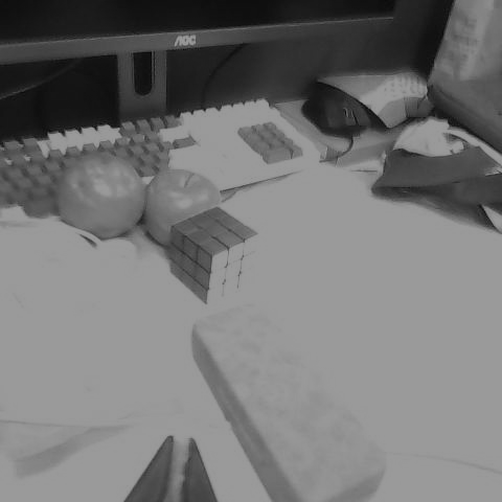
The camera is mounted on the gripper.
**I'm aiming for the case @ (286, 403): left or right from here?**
right

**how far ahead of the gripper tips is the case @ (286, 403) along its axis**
15.9 centimeters

